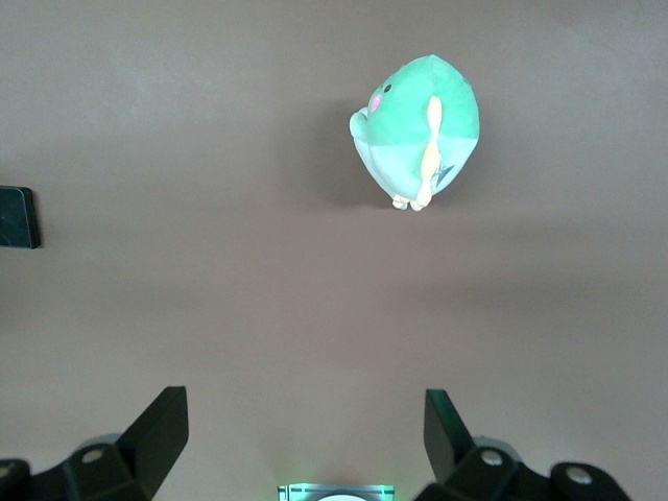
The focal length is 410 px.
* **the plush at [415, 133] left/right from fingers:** 8 centimetres to the right
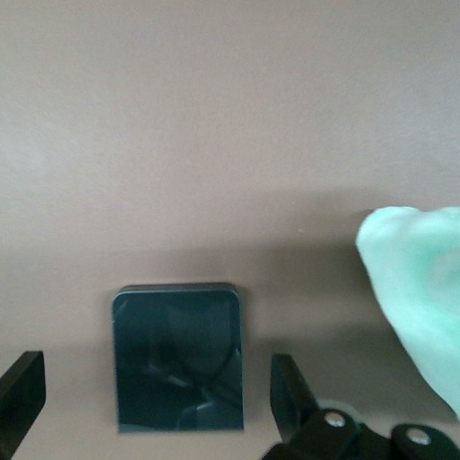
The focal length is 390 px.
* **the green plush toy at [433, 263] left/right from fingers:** 10 centimetres to the right
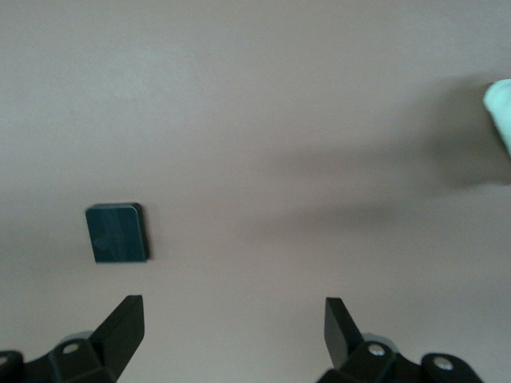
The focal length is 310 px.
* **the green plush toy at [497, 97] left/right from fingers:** 28 centimetres to the right
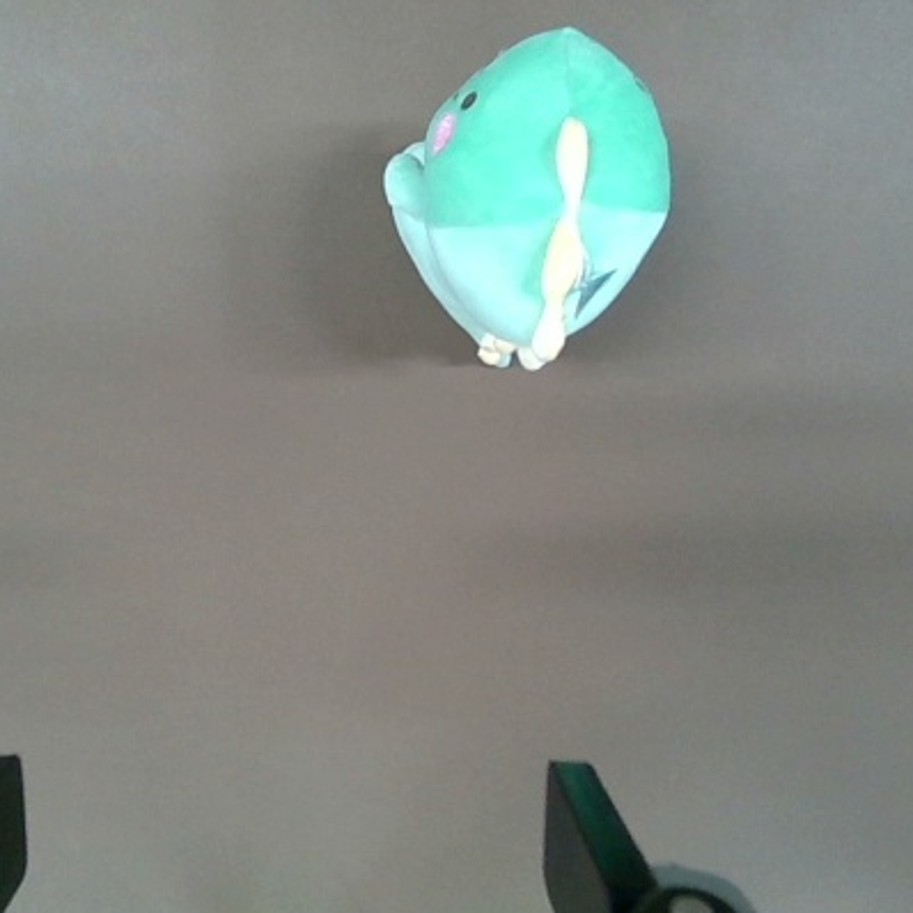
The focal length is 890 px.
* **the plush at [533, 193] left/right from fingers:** 8 centimetres to the right
